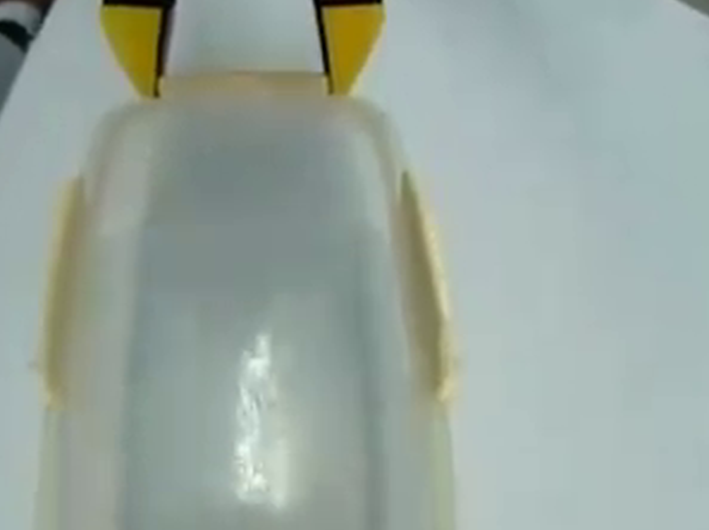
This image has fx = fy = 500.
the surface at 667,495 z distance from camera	8.5 in
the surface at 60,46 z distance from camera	12.8 in
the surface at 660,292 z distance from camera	10.9 in
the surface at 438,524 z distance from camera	7.3 in
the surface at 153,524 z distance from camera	6.0 in
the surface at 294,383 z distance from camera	7.2 in
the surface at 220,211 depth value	8.2 in
